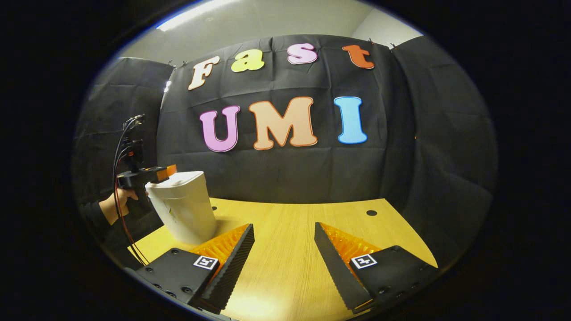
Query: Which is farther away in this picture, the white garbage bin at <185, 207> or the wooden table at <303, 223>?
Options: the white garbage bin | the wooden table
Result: the wooden table
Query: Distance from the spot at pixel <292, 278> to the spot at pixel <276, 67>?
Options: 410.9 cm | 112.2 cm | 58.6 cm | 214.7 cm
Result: 112.2 cm
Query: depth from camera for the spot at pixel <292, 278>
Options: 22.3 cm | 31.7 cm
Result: 31.7 cm
